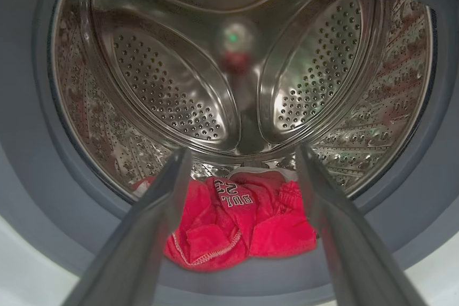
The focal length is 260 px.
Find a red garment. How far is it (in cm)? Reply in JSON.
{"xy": [243, 222], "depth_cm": 25.3}
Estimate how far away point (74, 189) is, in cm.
20.8
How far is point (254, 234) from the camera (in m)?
0.25
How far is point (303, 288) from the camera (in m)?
0.23
